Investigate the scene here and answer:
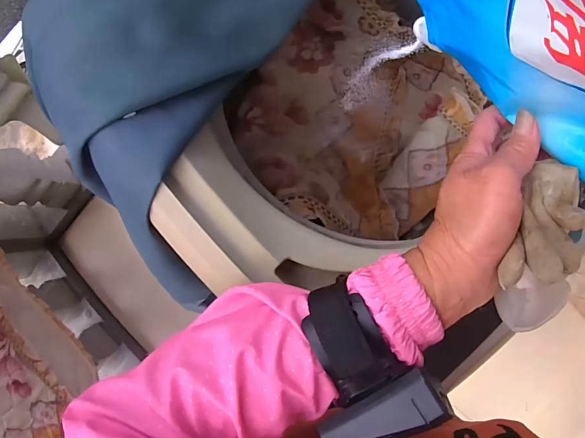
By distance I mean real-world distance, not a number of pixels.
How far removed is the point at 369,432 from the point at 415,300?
0.076 m

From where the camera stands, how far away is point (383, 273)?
0.682 ft

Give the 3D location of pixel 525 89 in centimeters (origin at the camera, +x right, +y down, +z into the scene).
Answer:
(13.8, -7.7, 20.2)

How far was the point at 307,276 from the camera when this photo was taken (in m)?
0.304

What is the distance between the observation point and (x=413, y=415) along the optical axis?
18.0 cm

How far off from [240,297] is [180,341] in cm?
5.0

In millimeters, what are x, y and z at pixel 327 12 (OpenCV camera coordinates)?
(45, -317, 559)

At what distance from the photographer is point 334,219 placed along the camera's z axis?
0.552 metres

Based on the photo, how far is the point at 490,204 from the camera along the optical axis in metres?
0.190

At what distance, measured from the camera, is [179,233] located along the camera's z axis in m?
0.274

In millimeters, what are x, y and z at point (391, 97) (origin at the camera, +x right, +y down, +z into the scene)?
(192, -240, 747)

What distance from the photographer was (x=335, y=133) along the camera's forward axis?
72.1 centimetres

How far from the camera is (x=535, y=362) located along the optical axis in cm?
133.2

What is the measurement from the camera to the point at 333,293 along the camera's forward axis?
0.707 feet
